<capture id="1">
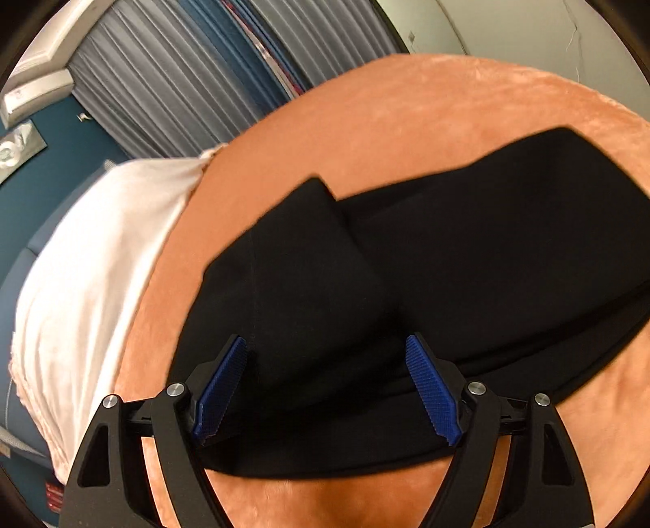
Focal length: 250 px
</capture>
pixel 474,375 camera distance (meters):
0.104
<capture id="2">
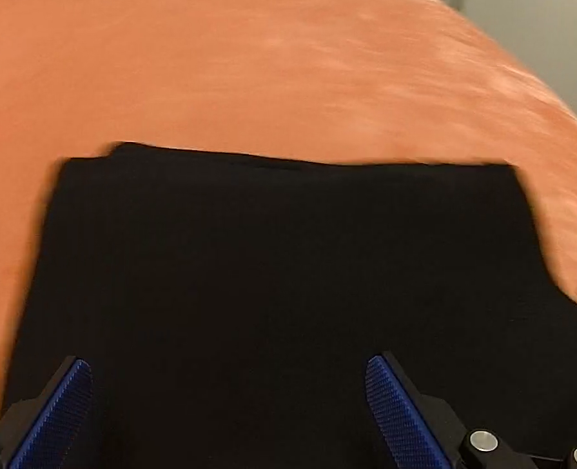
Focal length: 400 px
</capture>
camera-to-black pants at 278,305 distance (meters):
0.191
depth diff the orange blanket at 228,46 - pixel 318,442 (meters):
0.275
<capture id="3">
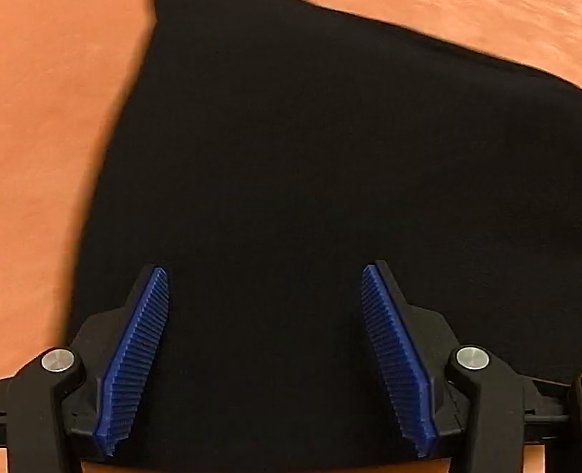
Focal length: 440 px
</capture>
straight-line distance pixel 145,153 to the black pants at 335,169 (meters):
0.084
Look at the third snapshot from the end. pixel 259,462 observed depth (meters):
0.127
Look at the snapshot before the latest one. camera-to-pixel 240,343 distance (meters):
0.177
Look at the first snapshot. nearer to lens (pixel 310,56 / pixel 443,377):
pixel 443,377
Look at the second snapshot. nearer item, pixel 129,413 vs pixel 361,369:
pixel 129,413
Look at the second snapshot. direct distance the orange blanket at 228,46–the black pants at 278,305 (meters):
0.352
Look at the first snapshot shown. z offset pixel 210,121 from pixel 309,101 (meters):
0.631
